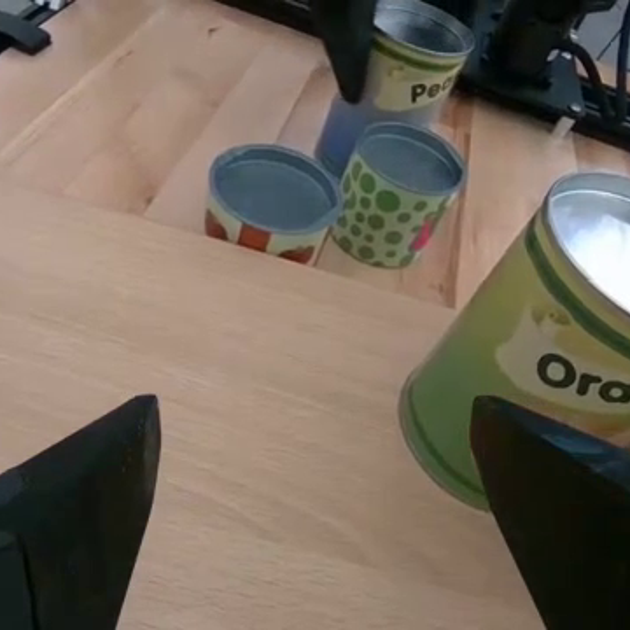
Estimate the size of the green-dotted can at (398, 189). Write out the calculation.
True size ≈ 8.2 cm
Endpoints: (366, 261), (425, 130)
Size in the image = sqrt((425 - 366)^2 + (261 - 130)^2) = 144 px
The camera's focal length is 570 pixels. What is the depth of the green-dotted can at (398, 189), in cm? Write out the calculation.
Depth = focal length * true size / size in the image = 570 * 8.2 / 144 = 32.5 cm
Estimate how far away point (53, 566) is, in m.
0.064
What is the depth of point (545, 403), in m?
0.159
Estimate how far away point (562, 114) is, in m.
0.471
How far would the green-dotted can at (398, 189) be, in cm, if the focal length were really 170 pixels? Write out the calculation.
Depth = focal length * true size / size in the image = 170 * 8.2 / 144 = 9.7 cm
